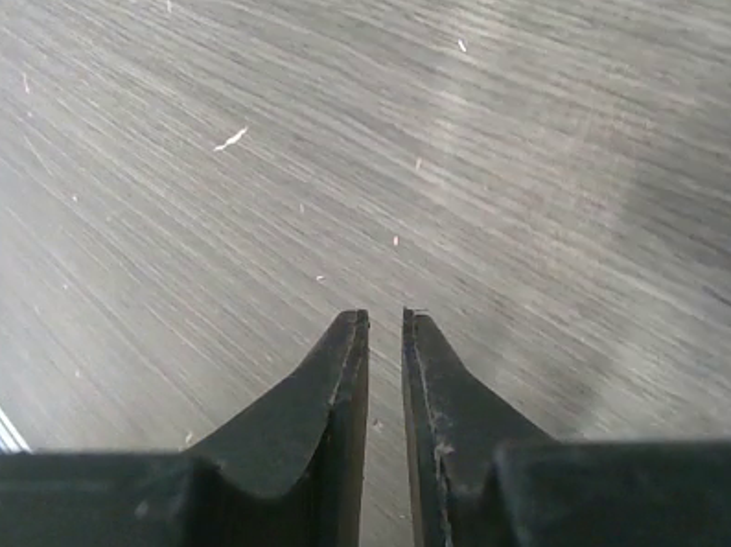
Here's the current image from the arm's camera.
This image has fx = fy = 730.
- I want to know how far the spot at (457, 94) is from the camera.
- Its depth is about 18.3 cm.
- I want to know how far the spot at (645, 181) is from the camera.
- Its depth is about 15.4 cm.
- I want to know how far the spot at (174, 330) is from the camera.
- Its depth is about 34.5 cm.
